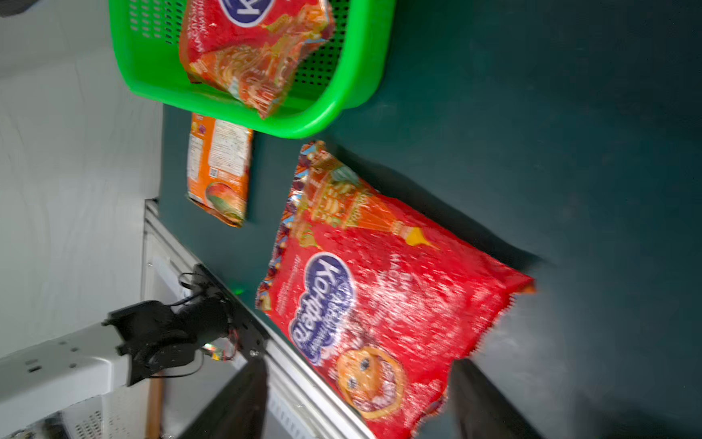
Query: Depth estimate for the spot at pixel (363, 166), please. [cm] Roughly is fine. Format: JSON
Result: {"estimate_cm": 29}
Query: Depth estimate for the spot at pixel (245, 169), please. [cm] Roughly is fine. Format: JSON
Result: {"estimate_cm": 38}
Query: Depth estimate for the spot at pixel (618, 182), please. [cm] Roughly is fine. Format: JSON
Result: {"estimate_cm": 18}
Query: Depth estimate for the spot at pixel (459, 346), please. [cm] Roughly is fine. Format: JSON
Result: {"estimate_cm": 22}
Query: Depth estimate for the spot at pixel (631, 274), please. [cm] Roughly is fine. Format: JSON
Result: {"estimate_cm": 18}
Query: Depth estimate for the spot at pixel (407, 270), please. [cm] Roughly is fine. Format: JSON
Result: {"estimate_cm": 23}
